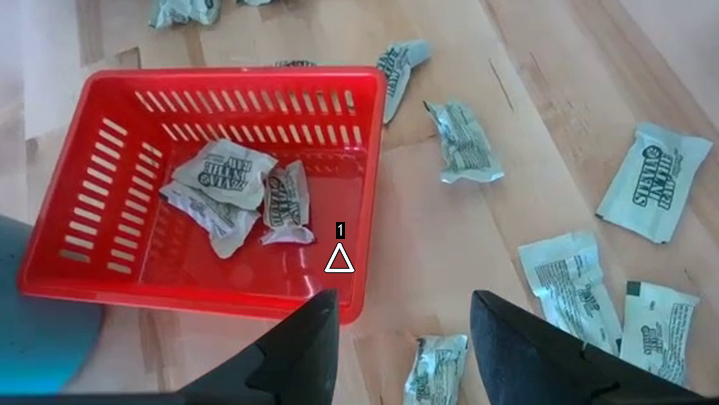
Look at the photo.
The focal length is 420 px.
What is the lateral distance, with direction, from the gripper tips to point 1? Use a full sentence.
The TCP must translate sideways to align with point 1, by 2.5cm left.
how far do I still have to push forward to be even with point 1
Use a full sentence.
Measured along the approach axis, the fingertips are short of point 1 by 10.2cm.
